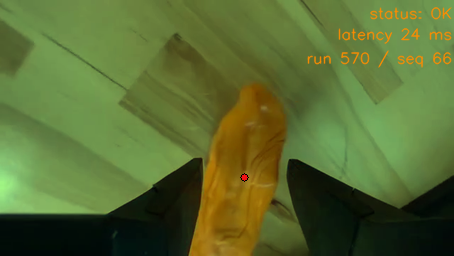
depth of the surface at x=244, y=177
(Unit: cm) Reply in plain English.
Measured from the camera, the surface at x=244, y=177 is 10.9 centimeters away.
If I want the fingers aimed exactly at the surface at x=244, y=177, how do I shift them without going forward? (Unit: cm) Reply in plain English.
The horizontal and vertical correction to target the surface at x=244, y=177 is 0.3 centimeters to the left and 0.3 centimeters down.
